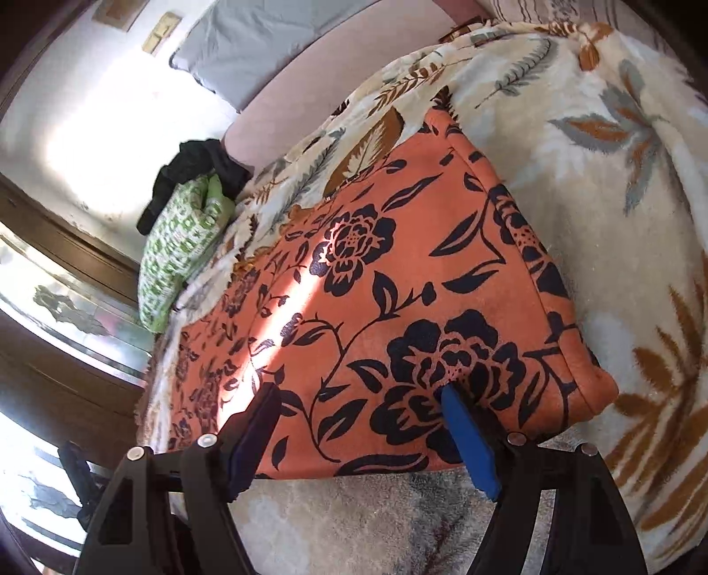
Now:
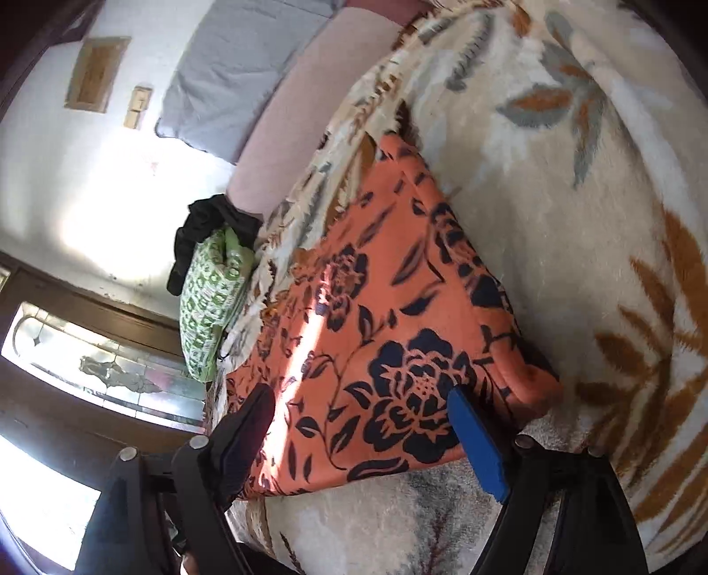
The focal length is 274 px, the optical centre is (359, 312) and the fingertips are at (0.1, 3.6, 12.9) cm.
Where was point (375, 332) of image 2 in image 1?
[400, 306]
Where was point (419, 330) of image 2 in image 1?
[462, 311]
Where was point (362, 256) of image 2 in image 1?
[386, 220]
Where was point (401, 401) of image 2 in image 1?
[427, 391]
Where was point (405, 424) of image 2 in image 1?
[432, 417]
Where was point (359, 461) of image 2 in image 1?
[362, 453]
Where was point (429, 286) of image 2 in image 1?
[483, 264]
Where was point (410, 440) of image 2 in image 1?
[434, 435]
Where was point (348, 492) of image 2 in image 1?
[323, 486]
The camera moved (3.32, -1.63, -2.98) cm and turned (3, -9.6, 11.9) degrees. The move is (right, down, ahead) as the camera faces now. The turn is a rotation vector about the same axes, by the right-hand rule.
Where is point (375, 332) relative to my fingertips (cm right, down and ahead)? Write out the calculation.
In image 1: (400, 306)
Lens distortion: small
Corrected for the turn = (400, 306) rotated by (-3, 9.6, -11.9) degrees = (448, 307)
Disparity in x = 448 - 375 = 73 px
Pixels from centre = 448 - 359 = 89 px
Depth = (focal length * move right - pixels from centre * move ahead) / disparity = (274 * 3.32 - 89 * (-2.98)) / 73 = (909.68 - (-265.22)) / 73 = 1174.9 / 73 = 16.1 cm
Right of the camera = (x - centre x) * depth / focal length = (375 - 359) * 16.1 / 274 = 0.9 cm
Down from the camera = (y - centre y) * depth / focal length = (332 - 312) * 16.1 / 274 = 1.2 cm
From the fingertips = (right, down, depth) - fingertips = (0.9, 1.2, 16.1) - (0.1, 3.6, 12.9) = (0.8, -2.4, 3.2) cm
Between the fingers? no
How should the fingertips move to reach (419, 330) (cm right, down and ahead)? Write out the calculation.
In image 1: (462, 311)
Lens distortion: small
Corrected for the turn = (462, 311) rotated by (-3, 9.6, -11.9) degrees = (517, 298)
Disparity in x = 517 - 419 = 98 px
Pixels from centre = 517 - 359 = 158 px
Depth = (focal length * move right - pixels from centre * move ahead) / disparity = (274 * 3.32 - 158 * (-2.98)) / 98 = (909.68 - (-470.84)) / 98 = 1380.52 / 98 = 14.1 cm
Right of the camera = (x - centre x) * depth / focal length = (419 - 359) * 14.1 / 274 = 3.1 cm
Down from the camera = (y - centre y) * depth / focal length = (330 - 312) * 14.1 / 274 = 0.9 cm
From the fingertips = (right, down, depth) - fingertips = (3.1, 0.9, 14.1) - (0.1, 3.6, 12.9) = (3.0, -2.7, 1.2) cm
Between the fingers? no
